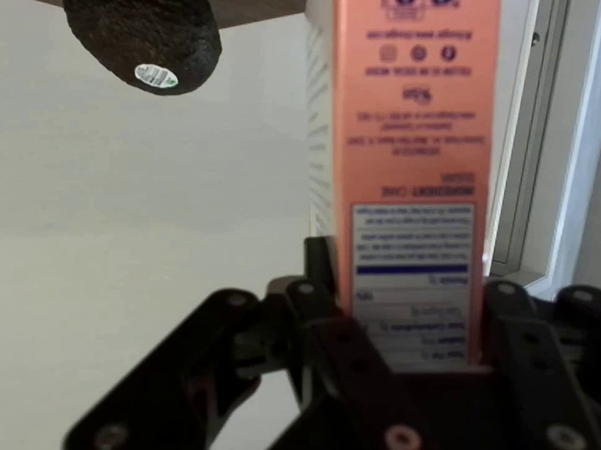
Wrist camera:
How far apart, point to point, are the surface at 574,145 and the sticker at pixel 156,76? 85.2 in
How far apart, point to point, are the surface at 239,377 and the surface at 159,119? 19.2 in
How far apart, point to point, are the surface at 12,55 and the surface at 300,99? 15.6 in
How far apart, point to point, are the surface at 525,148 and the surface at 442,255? 89.0 in
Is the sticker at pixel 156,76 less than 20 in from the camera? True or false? true
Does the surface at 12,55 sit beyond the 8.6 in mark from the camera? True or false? true
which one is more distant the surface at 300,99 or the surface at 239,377 the surface at 300,99
